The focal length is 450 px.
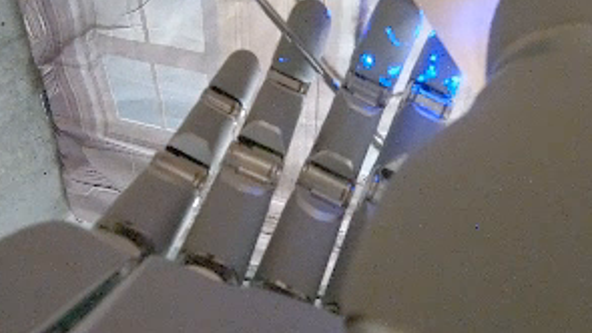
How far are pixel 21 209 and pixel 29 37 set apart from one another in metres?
0.294

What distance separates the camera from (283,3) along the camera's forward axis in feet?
1.866

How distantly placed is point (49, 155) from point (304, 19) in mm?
872

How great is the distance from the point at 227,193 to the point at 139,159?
2.376 feet

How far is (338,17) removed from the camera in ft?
1.830

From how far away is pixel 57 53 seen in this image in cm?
72.5

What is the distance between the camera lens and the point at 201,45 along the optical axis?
0.637 metres

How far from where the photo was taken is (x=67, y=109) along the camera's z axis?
0.787 metres

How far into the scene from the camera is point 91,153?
32.55 inches

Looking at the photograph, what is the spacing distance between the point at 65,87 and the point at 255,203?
748 millimetres

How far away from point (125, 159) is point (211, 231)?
75.0cm

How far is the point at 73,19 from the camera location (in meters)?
0.684

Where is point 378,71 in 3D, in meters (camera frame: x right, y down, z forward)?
(0.026, -0.028, 0.141)

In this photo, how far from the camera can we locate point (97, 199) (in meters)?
0.898

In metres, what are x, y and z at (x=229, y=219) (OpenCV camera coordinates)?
(-0.017, 0.013, 0.116)

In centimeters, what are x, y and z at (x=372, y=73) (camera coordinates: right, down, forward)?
(2.4, -2.7, 14.1)

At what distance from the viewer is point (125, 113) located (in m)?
0.749
